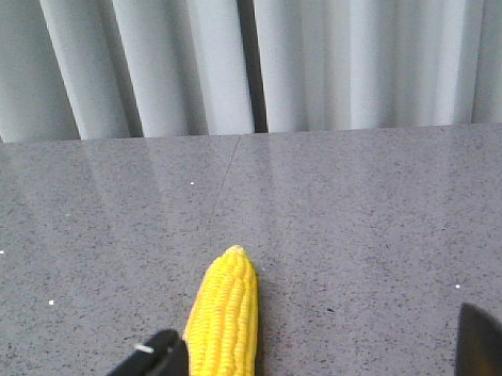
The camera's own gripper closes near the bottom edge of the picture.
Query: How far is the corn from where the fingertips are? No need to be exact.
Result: 9 inches
